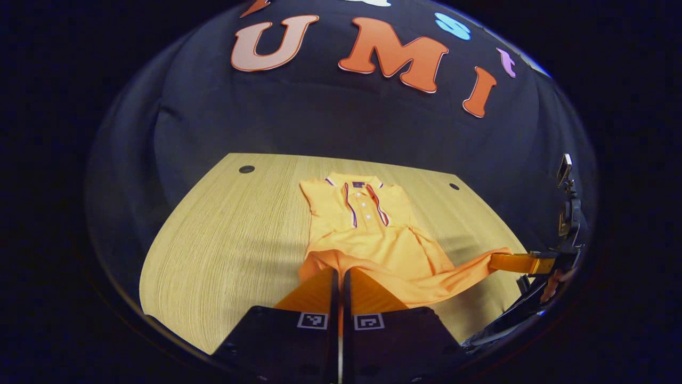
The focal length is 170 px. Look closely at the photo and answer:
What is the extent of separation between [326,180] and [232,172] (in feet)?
1.084

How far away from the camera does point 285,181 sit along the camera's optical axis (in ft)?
1.612

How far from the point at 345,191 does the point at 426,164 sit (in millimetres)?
479

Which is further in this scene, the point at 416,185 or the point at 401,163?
the point at 401,163

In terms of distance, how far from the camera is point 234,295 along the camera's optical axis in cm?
19.4

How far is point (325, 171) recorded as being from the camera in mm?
577

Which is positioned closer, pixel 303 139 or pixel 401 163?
pixel 303 139

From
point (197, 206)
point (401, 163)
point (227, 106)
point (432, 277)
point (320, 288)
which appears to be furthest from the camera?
point (401, 163)

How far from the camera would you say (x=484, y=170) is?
720 mm

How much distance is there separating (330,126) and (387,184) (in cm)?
31.4

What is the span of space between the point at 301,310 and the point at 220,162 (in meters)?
0.683

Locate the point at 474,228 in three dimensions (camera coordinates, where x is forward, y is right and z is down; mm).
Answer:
(413, 428, 120)

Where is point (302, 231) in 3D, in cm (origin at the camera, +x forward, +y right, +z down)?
(34.5, -8.0, 8.5)

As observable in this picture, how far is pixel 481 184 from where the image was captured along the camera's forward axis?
2.583 ft

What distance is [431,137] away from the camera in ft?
1.978

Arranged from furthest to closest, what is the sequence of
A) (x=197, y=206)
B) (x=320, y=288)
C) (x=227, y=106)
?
(x=227, y=106), (x=197, y=206), (x=320, y=288)

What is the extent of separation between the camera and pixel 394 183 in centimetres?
57.7

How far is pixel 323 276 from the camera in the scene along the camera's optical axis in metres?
0.121

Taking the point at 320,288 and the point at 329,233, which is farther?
the point at 329,233

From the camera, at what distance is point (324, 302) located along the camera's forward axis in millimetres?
85

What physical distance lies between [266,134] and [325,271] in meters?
0.622

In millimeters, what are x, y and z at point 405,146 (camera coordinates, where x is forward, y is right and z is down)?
(639, 265, -229)

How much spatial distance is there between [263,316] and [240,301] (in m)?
0.221
